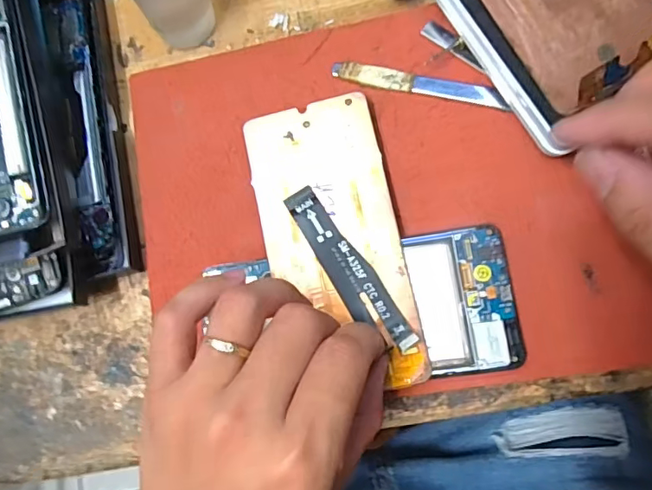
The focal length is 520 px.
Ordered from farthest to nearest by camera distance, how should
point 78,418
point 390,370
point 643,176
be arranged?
point 78,418 > point 390,370 > point 643,176

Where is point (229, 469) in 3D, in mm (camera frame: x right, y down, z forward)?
(-34, 79, 180)

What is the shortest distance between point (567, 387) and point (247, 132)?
0.679ft

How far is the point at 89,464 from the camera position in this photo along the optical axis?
275 millimetres

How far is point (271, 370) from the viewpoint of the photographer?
195 millimetres

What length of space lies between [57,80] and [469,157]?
23.2 centimetres

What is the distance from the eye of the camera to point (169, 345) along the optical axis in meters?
0.201

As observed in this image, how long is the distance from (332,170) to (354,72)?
0.058 metres

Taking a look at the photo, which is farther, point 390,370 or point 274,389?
point 390,370

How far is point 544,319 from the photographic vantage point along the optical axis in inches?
10.27

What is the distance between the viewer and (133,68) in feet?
1.003

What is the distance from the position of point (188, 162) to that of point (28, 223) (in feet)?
0.294

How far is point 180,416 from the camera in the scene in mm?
192

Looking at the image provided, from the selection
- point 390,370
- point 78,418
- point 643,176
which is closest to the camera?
point 643,176

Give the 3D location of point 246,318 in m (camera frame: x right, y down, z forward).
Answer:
(-0.031, 0.029, 0.201)

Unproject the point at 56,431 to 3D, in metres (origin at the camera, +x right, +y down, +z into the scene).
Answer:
(-0.151, 0.104, 0.281)

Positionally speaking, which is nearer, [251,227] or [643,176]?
[643,176]

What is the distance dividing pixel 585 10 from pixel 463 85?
63 mm

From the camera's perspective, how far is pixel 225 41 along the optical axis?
30.4cm

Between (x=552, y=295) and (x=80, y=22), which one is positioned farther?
(x=80, y=22)

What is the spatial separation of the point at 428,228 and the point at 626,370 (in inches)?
4.52

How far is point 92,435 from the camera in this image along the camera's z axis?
0.278 m

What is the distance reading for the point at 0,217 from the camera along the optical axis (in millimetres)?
237
